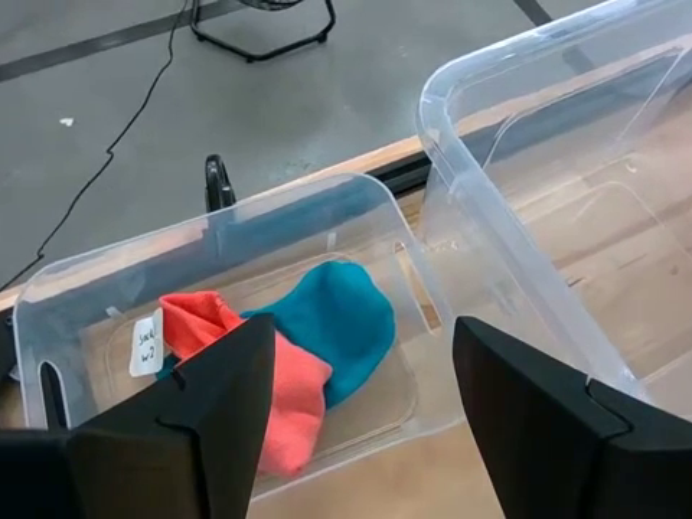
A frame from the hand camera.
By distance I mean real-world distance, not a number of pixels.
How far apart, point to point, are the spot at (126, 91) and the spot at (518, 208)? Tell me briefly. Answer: My estimate is 4.6 ft.
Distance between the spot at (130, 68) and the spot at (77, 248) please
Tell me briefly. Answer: Around 2.1 ft, point to point.
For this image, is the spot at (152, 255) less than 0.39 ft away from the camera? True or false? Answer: False.
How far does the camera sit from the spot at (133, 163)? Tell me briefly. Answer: 4.3 ft or so.
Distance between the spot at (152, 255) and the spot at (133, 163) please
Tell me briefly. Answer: Just about 3.9 ft.
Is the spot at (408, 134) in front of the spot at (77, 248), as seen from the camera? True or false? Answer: False.
